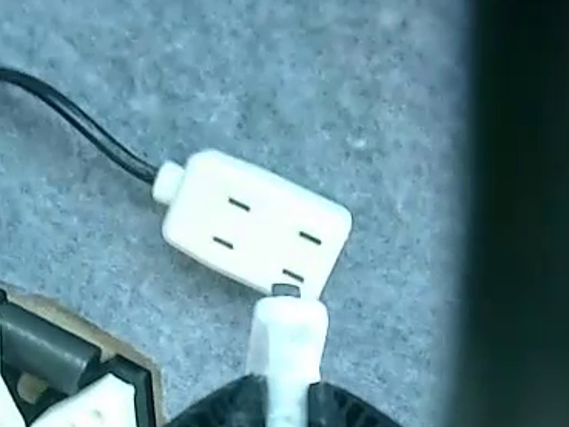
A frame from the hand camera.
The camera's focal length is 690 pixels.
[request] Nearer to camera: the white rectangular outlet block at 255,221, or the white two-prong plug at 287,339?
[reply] white two-prong plug
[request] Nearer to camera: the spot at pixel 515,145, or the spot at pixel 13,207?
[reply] spot at pixel 515,145
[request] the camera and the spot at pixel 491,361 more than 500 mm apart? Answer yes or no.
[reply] No.
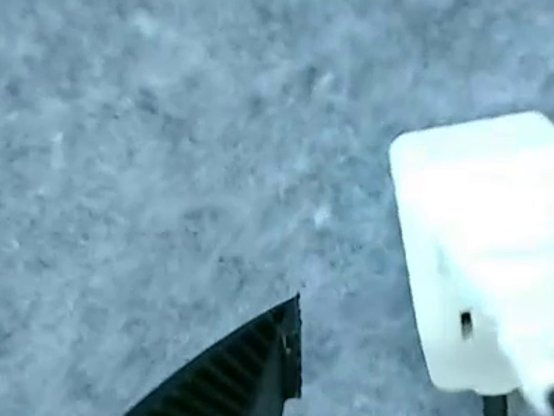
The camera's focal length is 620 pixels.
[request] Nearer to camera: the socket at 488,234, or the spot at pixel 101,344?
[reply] socket at 488,234
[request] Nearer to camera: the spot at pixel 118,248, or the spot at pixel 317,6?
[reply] spot at pixel 317,6
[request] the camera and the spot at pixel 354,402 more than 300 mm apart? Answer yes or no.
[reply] No.
